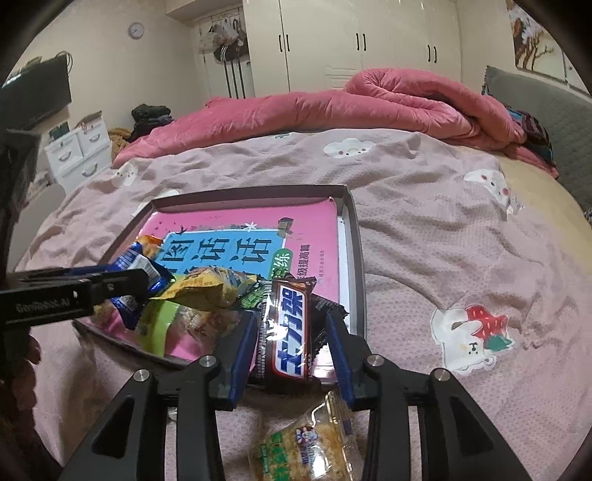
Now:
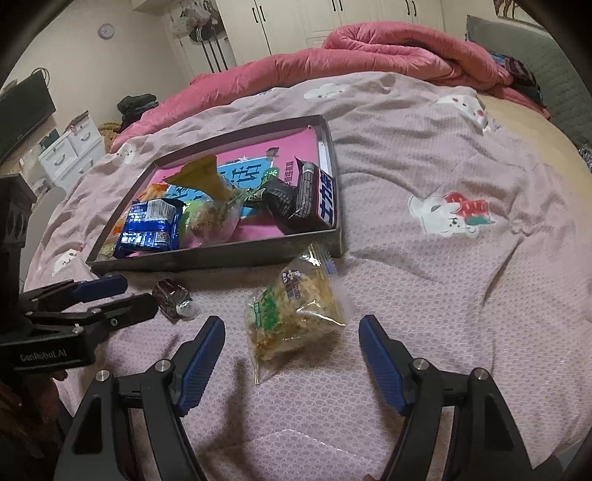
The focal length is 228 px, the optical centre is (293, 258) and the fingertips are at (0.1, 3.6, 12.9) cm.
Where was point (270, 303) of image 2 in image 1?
[280, 455]
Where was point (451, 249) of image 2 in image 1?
[466, 388]
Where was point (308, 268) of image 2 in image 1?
[325, 427]
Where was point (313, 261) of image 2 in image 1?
[330, 416]
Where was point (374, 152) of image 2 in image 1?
[402, 249]
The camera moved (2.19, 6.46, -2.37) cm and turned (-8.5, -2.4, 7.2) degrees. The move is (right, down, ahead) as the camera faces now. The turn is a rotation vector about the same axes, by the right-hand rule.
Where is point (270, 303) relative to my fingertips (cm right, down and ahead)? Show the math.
Same point in image 1: (280, 455)
Lens distortion: too large to triangulate
Estimated depth ~ 12.3 cm
Right of the camera = (x - centre x) * depth / focal length = (270 - 293) * 12.3 / 228 = -1.2 cm
Down from the camera = (y - centre y) * depth / focal length = (303 - 258) * 12.3 / 228 = 2.4 cm
From the fingertips = (right, down, depth) - fingertips = (-1.2, 2.4, 12.3) - (0.1, 3.6, 12.9) = (-1.3, -1.2, -0.6) cm
Is that point where the fingertips would close? maybe
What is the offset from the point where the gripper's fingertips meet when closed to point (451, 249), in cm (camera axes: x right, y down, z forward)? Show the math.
Same point in image 1: (466, 388)
Lens distortion: too large to triangulate
Estimated depth ~ 13.4 cm
Right of the camera ~ 11.3 cm
Down from the camera ~ -0.6 cm
From the fingertips = (right, down, depth) - fingertips = (11.3, -0.6, 13.4) - (0.1, 3.6, 12.9) = (11.2, -4.2, 0.5) cm
Is that point where the fingertips would close? no
